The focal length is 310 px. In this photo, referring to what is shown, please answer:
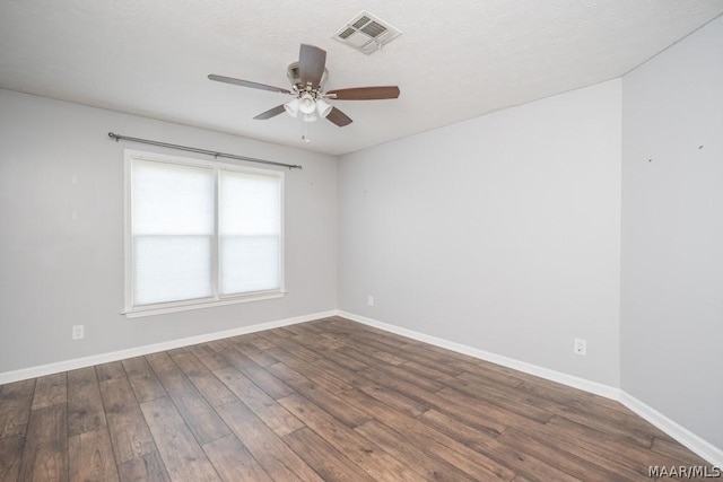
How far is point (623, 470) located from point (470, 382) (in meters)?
1.19

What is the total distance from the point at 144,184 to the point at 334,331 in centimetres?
295

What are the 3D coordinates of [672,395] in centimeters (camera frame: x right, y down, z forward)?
(208, 103, 210)

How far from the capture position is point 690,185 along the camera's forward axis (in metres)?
2.02

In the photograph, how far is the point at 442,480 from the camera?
5.57ft

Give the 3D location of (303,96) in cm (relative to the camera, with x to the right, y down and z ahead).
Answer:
(-42, -104, 226)

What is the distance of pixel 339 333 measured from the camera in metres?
4.29

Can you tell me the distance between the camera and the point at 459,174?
3639mm

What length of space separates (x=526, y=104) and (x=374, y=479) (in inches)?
132

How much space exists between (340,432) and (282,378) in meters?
1.01

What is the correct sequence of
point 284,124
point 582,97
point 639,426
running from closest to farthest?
point 639,426
point 582,97
point 284,124

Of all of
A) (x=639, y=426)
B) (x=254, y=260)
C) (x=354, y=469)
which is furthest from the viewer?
(x=254, y=260)

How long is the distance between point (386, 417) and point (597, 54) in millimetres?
3028

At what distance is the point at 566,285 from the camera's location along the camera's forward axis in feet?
9.27

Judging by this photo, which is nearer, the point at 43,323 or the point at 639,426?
the point at 639,426

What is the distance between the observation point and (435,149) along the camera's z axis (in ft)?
12.7

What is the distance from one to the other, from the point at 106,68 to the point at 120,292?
221cm

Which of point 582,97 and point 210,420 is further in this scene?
point 582,97

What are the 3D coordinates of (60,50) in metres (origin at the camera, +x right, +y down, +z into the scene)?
(-2.16, -1.37, 2.25)

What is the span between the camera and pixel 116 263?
338 cm

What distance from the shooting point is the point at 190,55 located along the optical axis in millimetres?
2318

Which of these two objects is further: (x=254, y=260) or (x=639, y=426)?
(x=254, y=260)

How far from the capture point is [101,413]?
2344 mm
